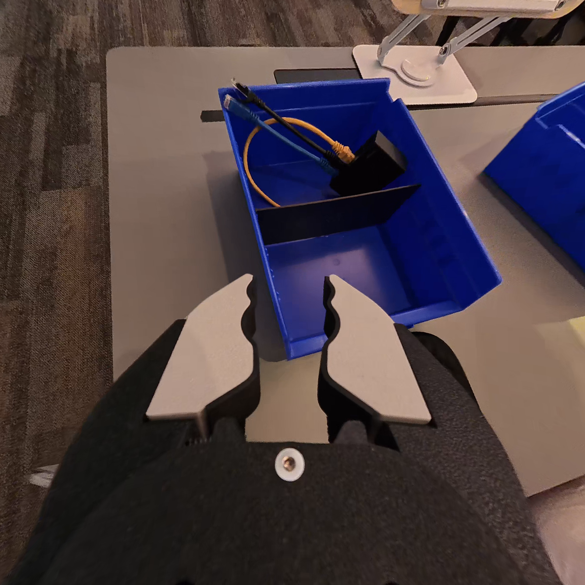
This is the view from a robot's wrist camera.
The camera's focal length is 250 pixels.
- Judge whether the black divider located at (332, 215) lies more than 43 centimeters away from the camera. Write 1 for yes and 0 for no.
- 0
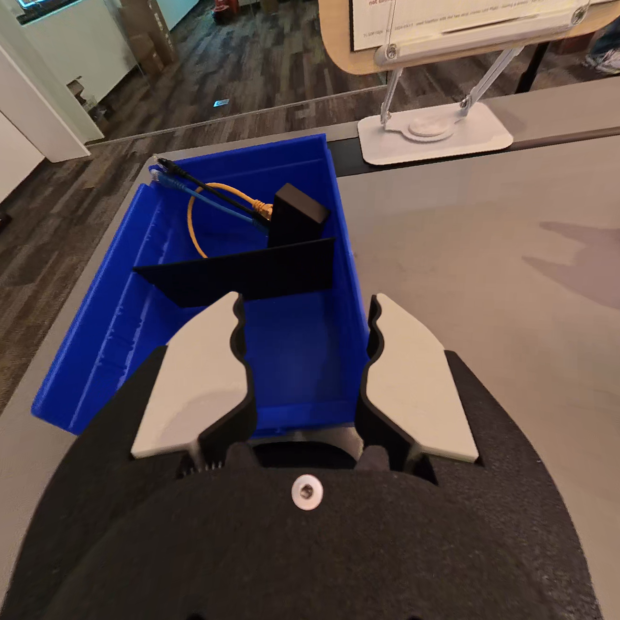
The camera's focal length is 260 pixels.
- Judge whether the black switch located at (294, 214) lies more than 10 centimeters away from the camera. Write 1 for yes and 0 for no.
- 1
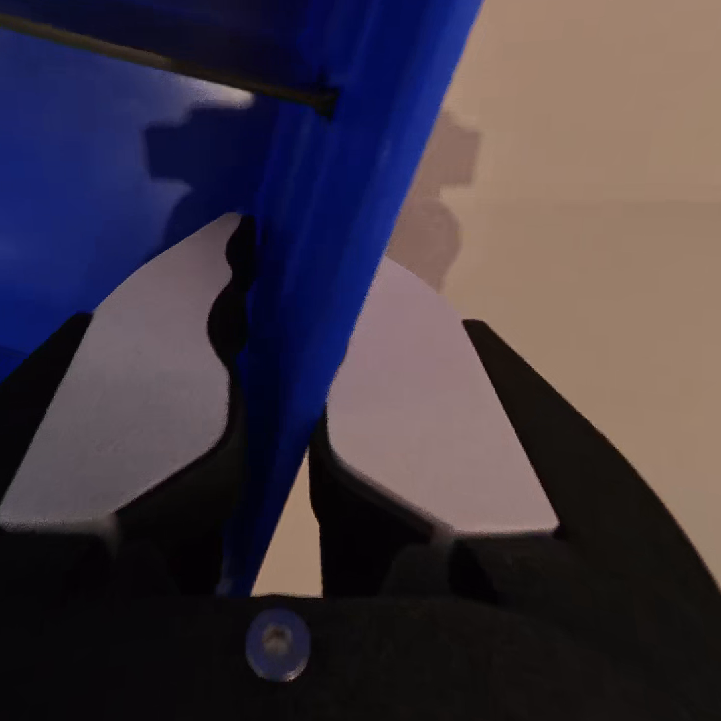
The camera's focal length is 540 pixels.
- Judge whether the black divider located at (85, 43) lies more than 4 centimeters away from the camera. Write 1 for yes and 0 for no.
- 1
